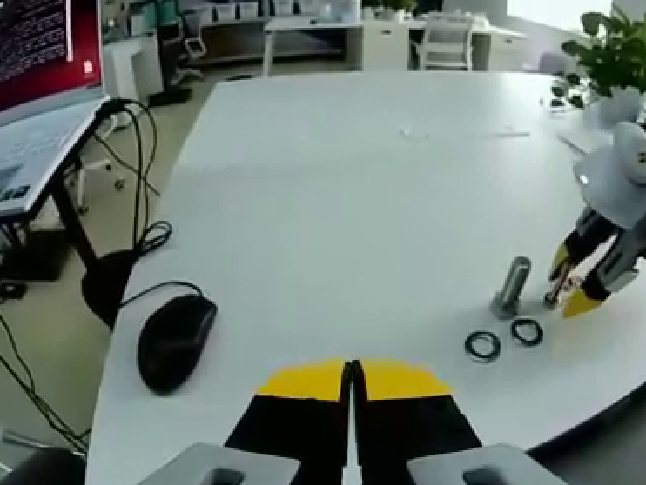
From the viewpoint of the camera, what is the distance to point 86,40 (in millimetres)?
382

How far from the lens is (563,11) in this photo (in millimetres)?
2363

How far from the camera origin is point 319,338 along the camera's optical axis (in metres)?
0.35

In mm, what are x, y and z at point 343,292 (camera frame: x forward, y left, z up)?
(397, -22, -55)

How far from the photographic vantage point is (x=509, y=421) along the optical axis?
26.0 centimetres

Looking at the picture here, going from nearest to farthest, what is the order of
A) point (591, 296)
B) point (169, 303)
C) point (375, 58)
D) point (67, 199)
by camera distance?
1. point (591, 296)
2. point (169, 303)
3. point (67, 199)
4. point (375, 58)

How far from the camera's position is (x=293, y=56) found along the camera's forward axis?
4540mm

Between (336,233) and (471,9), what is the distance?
5.17 m

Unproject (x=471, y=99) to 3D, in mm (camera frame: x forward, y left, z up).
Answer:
(898, -406, 385)

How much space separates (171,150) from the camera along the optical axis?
8.679 ft

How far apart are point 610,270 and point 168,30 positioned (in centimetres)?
453.7

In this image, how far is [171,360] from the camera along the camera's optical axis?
1.001 feet

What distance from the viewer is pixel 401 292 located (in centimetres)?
39.0

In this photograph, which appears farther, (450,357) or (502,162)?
(502,162)

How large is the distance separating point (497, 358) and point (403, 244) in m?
0.19

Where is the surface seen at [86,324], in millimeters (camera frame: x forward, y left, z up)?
(1409, 1079, -405)

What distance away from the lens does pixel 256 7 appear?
429.4cm

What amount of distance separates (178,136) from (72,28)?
267.8 cm

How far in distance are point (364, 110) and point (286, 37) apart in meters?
4.36

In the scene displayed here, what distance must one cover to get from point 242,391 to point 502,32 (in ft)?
11.58

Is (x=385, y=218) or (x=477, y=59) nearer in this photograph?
(x=385, y=218)

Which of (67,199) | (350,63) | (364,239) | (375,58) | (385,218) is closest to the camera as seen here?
(364,239)

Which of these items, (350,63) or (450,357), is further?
(350,63)
